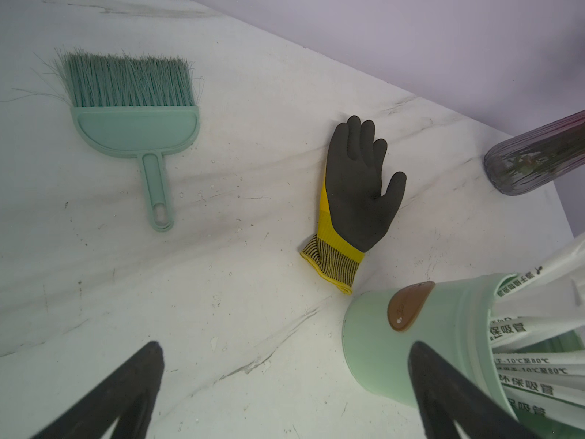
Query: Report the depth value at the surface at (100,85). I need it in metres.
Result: Roughly 0.251 m.
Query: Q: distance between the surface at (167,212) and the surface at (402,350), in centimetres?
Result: Roughly 24.3 cm.
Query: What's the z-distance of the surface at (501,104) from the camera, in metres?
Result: Roughly 0.536 m.
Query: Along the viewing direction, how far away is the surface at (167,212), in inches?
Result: Roughly 9.6 in.
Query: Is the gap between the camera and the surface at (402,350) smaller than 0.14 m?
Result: No.
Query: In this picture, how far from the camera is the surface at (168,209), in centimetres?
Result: Roughly 24.3 cm.
